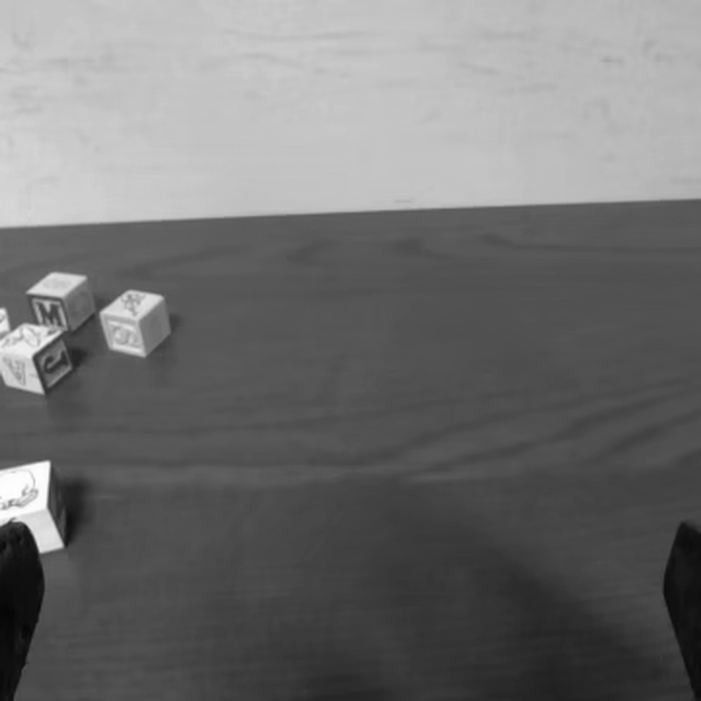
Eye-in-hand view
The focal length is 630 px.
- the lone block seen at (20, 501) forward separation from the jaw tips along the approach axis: 5.8 in
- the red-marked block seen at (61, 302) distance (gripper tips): 15.1 in
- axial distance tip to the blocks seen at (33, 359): 10.1 in
